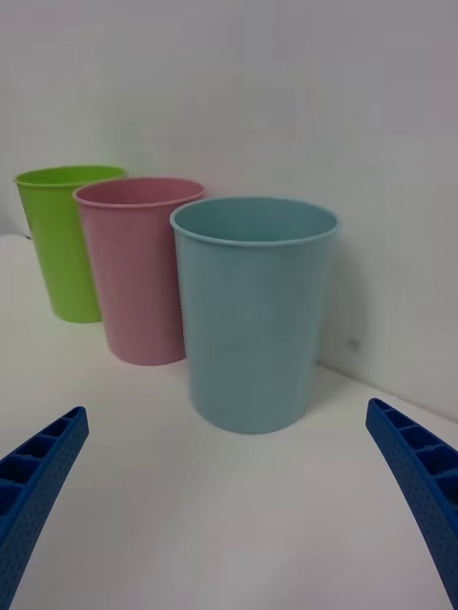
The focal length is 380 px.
Q: Distance from the light blue bin at column 252, row 324 to the point at column 304, row 123?
A: 0.236m.
Q: Distance from the point at column 245, row 444 to the point at column 273, row 108?
A: 0.377m.
Q: Distance from the point at column 338, row 92 to the point at column 111, row 462?
A: 0.443m.
Q: Distance from the point at column 24, row 544 to the point at column 36, row 239?
A: 0.558m.
Q: I want to know how far the point at column 273, row 108 is from the camera.
A: 0.424m.
Q: is the point at column 304, row 123 nearer to camera compared to the light blue bin at column 252, row 324
A: No.
Q: Range to the point at column 24, row 544?
A: 0.092m.
Q: the depth at the point at column 36, row 239?
A: 0.569m.
